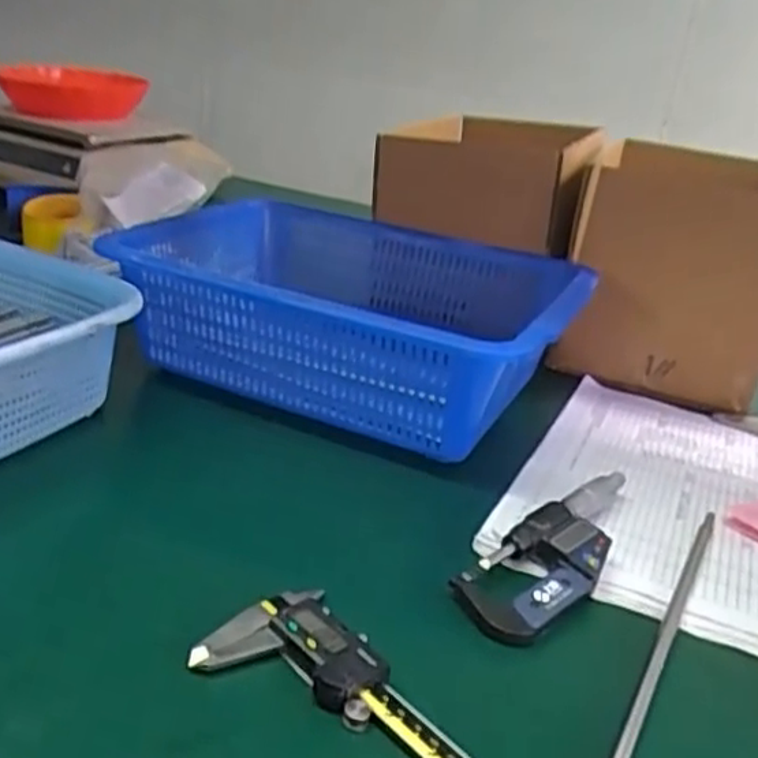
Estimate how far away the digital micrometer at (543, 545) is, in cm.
50.4
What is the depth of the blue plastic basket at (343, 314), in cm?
71.0
